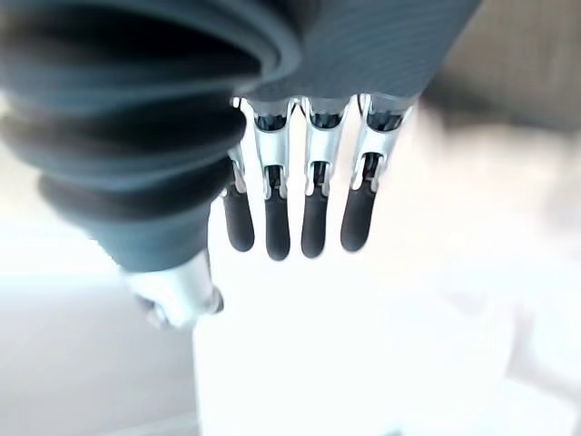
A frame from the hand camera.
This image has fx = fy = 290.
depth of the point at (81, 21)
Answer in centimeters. I'd estimate 4.1 centimeters.
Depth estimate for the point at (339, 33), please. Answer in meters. Roughly 0.061 meters from the viewpoint.
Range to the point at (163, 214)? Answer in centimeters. 6.5 centimeters, roughly.
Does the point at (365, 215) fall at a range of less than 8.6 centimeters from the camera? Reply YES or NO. NO
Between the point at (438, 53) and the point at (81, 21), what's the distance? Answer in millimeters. Estimated: 75 millimeters.
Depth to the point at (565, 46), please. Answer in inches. Looks like 10.5 inches.
